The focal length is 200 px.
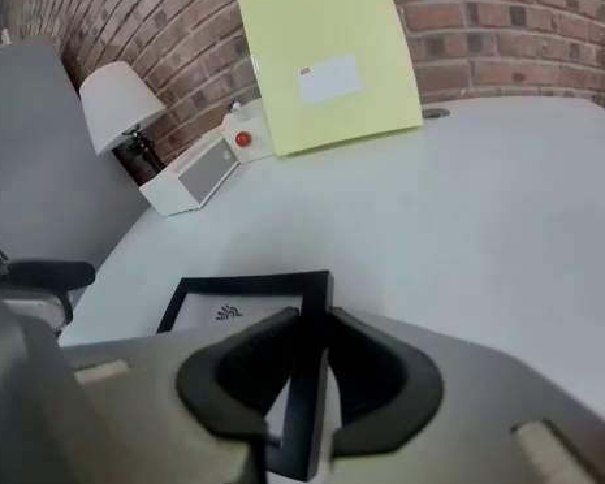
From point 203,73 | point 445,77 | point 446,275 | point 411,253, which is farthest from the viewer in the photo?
point 203,73

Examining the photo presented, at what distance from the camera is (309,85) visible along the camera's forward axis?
0.760 ft

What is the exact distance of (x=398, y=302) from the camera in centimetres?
11.9

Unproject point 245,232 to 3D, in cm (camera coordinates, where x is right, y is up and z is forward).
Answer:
(-6.7, 1.1, 22.8)

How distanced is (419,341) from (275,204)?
0.211m

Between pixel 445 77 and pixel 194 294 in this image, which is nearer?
pixel 194 294

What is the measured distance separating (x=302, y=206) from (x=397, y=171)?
0.380 ft

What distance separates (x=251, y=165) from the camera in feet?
1.198

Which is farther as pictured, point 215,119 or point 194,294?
point 215,119

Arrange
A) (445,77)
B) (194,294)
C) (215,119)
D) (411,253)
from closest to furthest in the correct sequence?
(411,253), (194,294), (445,77), (215,119)

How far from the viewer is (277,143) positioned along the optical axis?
0.982 feet

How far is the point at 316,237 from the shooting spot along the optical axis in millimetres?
181

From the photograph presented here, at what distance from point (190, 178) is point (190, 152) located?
5.74 inches

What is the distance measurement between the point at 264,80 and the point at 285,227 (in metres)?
0.247

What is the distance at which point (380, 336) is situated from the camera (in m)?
0.078

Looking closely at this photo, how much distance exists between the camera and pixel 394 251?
0.142m

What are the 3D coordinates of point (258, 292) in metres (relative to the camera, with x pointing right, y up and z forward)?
(-0.033, -0.037, 0.145)

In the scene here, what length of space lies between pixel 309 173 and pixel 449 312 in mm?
226

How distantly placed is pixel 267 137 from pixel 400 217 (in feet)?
0.954

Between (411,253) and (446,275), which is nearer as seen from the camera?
(446,275)

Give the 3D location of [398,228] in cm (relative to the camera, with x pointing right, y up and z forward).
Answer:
(8.0, 1.0, 15.3)

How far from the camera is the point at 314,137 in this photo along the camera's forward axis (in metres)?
0.273

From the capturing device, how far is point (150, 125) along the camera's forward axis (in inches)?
18.43
